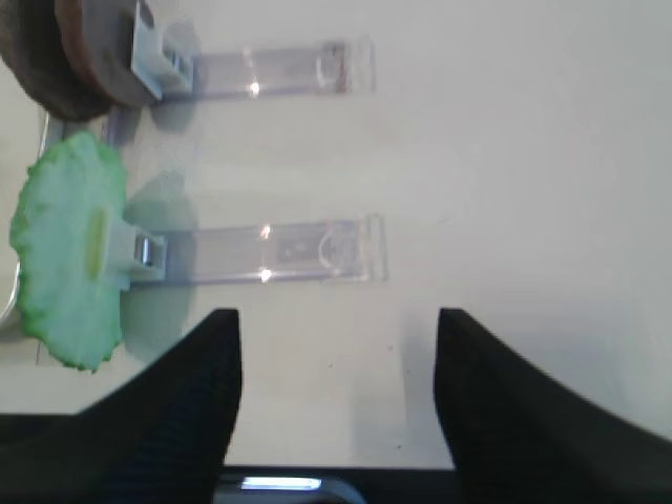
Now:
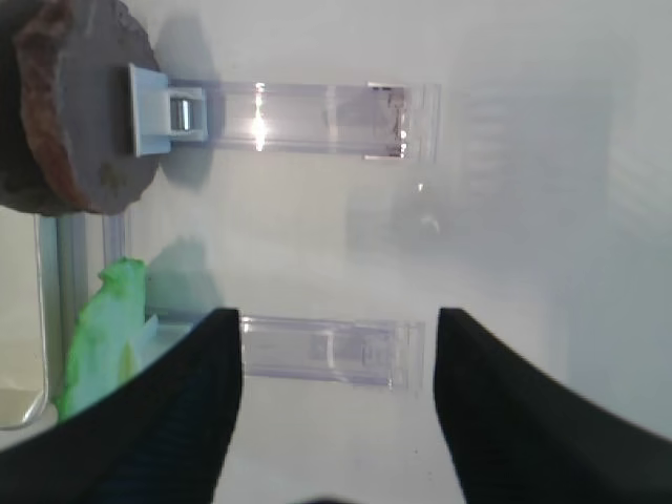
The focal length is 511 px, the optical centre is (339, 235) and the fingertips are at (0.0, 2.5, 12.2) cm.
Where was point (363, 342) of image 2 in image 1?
[329, 240]
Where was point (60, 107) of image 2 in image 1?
out of view
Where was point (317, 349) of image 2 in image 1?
[286, 252]
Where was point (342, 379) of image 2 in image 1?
[311, 278]
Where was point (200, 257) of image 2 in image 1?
[179, 185]
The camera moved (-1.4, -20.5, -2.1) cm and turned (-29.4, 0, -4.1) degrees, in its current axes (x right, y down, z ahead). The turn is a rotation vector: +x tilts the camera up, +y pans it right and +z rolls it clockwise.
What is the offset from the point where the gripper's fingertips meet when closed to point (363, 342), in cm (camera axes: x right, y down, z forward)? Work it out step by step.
Match in image 1: (329, 240)
Lens distortion: small
Corrected for the turn = (329, 240) rotated by (29.4, 0, 4.1) degrees = (338, -47)
Disparity in y = -47 - 342 = -389 px
Pixels from centre = -47 - 235 = -282 px
Depth = (focal length × move down - pixels from centre × move ahead) / disparity = (511 × (-20.5) - (-282) × (-2.1)) / (-389) = (-10475.5 - 592.2) / (-389) = -11067.7 / (-389) = 28.5 cm
Right of the camera = (x - centre x) × depth / focal length = (363 - 339) × 28.5 / 511 = 1.3 cm
Down from the camera = (y - centre y) × depth / focal length = (342 - 235) × 28.5 / 511 = 6.0 cm
From the fingertips = (right, down, depth) - fingertips = (1.3, 6.0, 28.5) - (0.0, 2.5, 12.2) = (1.3, 3.5, 16.3) cm
Would closing now pinch that exact spot? no
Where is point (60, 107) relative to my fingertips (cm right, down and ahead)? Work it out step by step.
Match in image 1: out of view, so can't triangulate
Estimated depth ≈ 18.2 cm
Right of the camera = (x - centre x) × depth / focal length = (60 - 339) × 18.2 / 511 = -9.9 cm
Down from the camera = (y - centre y) × depth / focal length = (107 - 235) × 18.2 / 511 = -4.6 cm
From the fingertips = (right, down, depth) - fingertips = (-9.9, -4.6, 18.2) - (0.0, 2.5, 12.2) = (-9.9, -7.1, 6.0) cm
Would closing now pinch that exact spot? no
